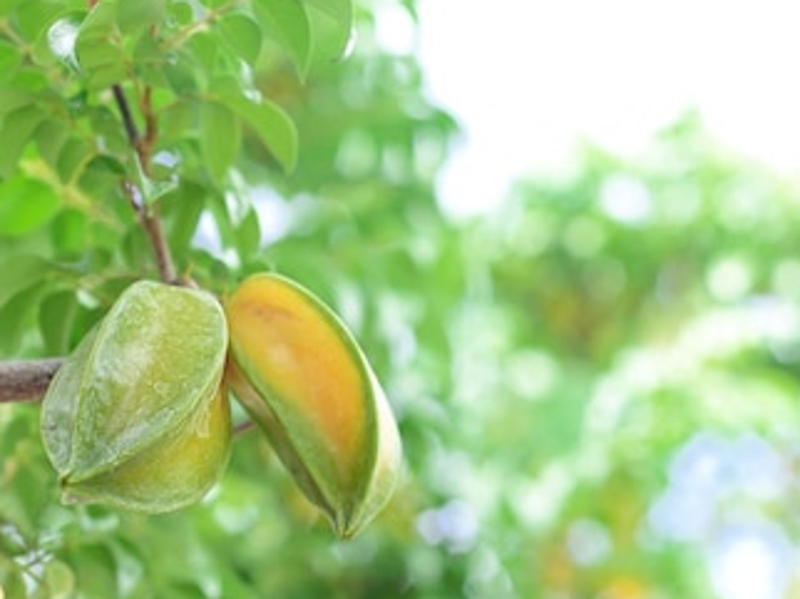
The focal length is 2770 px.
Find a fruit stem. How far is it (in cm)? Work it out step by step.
Location: (140, 192)
Edges: (118, 85), (167, 282)
Size in the image = sqrt((167 - 118)^2 + (282 - 85)^2) = 203 px
Real size: about 7.4 cm
Depth = focal length * real size / size in the image = 2770 * 7.4 / 203 = 101.0 cm
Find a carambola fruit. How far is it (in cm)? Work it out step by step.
Location: (314, 398)
Edges: (249, 277), (373, 515)
Size in the image = sqrt((373 - 249)^2 + (515 - 277)^2) = 268 px
Real size: about 8.8 cm
Depth = focal length * real size / size in the image = 2770 * 8.8 / 268 = 91.0 cm
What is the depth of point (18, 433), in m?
1.12
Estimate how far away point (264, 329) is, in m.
0.91
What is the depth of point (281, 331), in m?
0.91
